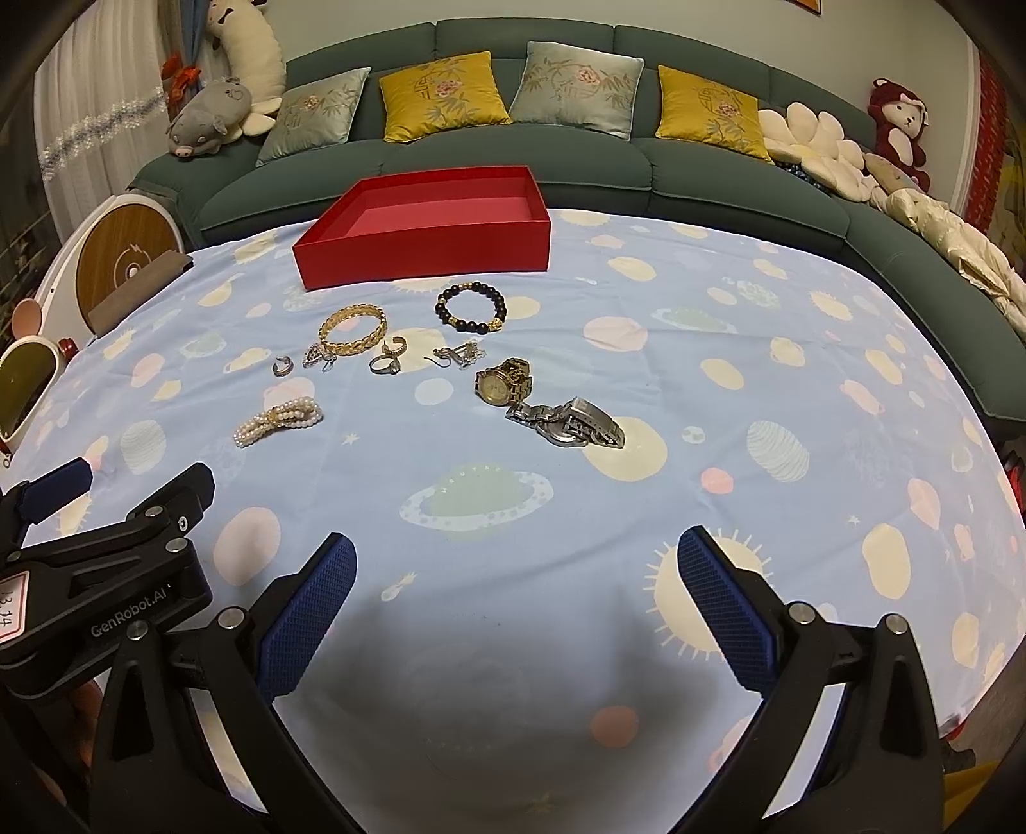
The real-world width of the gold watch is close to 3.3 cm.
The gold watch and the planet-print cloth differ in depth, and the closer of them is the planet-print cloth.
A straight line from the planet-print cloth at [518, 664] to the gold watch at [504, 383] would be 15.1 cm long.
